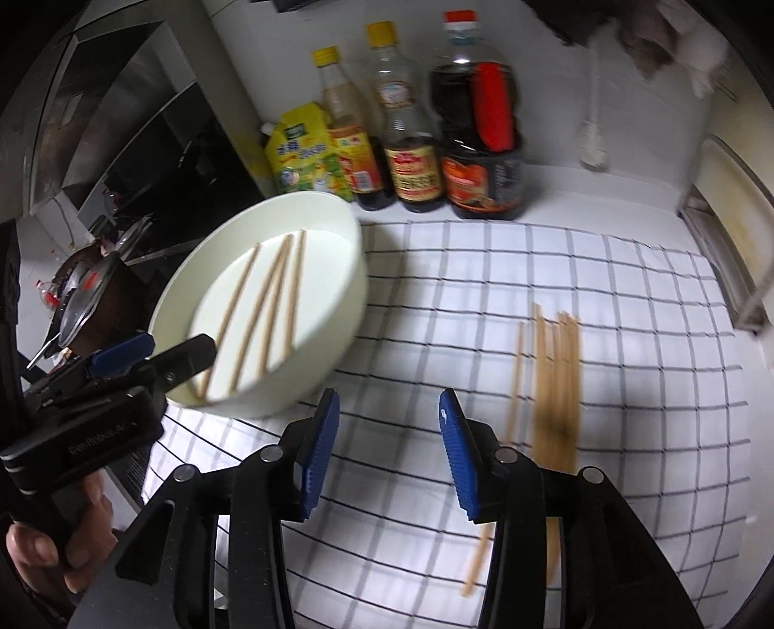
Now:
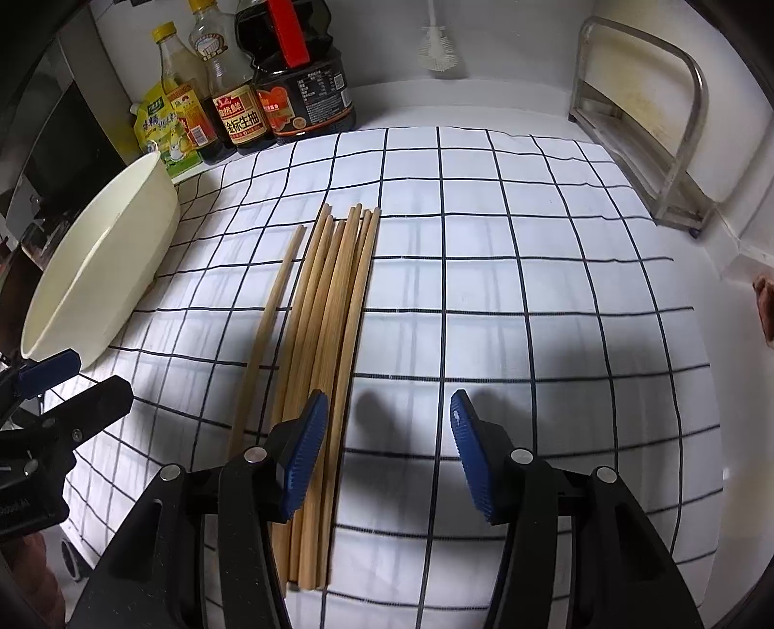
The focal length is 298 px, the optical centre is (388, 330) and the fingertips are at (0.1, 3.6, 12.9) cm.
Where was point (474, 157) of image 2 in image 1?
[633, 274]
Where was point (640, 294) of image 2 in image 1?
[719, 393]
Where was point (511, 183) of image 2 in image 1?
[656, 302]
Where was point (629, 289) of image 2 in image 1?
[714, 389]
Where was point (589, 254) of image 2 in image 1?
[697, 365]
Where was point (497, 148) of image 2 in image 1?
[645, 264]
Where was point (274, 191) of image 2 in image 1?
[476, 274]
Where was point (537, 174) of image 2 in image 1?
[671, 293]
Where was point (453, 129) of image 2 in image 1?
[614, 239]
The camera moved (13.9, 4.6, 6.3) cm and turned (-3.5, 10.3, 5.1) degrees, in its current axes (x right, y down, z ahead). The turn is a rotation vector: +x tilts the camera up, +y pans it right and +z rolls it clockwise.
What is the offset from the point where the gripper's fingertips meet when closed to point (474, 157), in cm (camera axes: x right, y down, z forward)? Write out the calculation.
In image 1: (633, 274)
Lens distortion: large, but it has little effect on this depth
Corrected for the turn = (633, 274) rotated by (3.5, -10.3, -5.1) degrees = (551, 245)
Shift in y = 245 - 157 = 88 px
Pixels from centre = 245 - 330 = -85 px
Depth = (focal length × move down - pixels from centre × move ahead) / shift = (298 × 4.6 - (-85) × 6.3) / 88 = (1370.8 - (-535.5)) / 88 = 1906.3 / 88 = 21.7 cm
Right of the camera ≈ 7.4 cm
Down from the camera ≈ -14.8 cm
From the fingertips = (right, down, depth) - fingertips = (7.4, -14.8, 21.7) - (0.1, 3.6, 12.9) = (7.3, -18.4, 8.8) cm
If I closed now, would that point be between the fingertips? no
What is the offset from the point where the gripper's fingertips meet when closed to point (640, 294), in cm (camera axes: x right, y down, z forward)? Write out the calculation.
In image 1: (719, 393)
Lens distortion: too large to triangulate
Estimated depth ≈ 13.7 cm
Right of the camera ≈ 15.9 cm
Down from the camera ≈ -2.2 cm
From the fingertips = (right, down, depth) - fingertips = (15.9, -2.2, 13.7) - (0.1, 3.6, 12.9) = (15.8, -5.8, 0.8) cm
If I closed now, would that point be between the fingertips? no
